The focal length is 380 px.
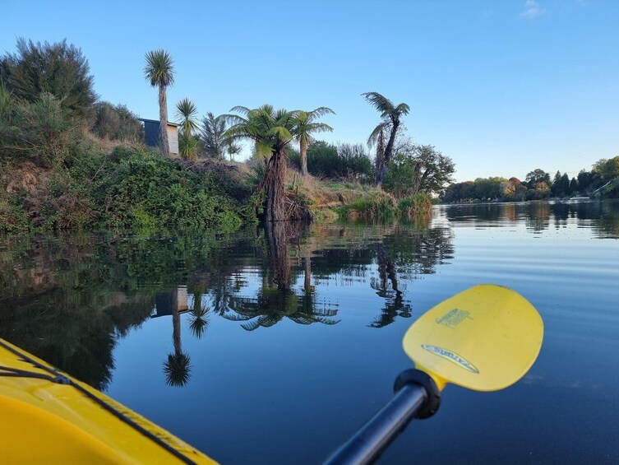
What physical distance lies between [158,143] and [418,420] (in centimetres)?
2817

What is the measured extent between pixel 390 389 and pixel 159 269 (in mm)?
5055

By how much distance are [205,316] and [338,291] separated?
1.66 m

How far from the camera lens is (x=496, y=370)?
1.54 metres

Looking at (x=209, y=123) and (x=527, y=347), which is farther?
(x=209, y=123)

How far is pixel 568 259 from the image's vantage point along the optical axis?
6.26 meters

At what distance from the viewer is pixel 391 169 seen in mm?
29024

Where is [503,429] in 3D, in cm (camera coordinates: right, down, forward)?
(99, 100, 196)

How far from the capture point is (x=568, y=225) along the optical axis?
12.9 m

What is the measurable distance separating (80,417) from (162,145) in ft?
80.1

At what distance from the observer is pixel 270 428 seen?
78.2 inches

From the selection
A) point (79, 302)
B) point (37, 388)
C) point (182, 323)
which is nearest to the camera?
point (37, 388)

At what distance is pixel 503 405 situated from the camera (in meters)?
2.19

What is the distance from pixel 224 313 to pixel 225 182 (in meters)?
16.4

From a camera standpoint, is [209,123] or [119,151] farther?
[209,123]

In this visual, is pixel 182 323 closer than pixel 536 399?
No

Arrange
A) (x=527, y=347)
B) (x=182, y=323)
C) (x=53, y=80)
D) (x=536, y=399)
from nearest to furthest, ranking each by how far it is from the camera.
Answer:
(x=527, y=347), (x=536, y=399), (x=182, y=323), (x=53, y=80)

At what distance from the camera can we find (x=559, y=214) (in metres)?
20.6

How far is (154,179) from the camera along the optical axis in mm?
17687

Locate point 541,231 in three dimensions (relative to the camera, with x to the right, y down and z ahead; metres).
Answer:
(6.57, -0.02, 10.91)

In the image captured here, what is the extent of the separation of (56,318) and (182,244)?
6.62 m

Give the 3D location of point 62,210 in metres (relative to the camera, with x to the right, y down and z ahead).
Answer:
(-10.27, -0.92, 15.80)

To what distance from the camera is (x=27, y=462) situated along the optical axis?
3.55ft
